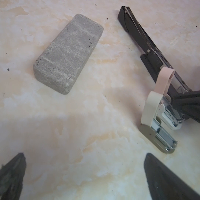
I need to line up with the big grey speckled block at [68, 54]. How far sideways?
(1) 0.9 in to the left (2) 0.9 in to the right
1
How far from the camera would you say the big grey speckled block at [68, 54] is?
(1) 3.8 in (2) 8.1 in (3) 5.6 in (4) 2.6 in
2
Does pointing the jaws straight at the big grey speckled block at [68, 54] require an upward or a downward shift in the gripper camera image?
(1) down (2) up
2
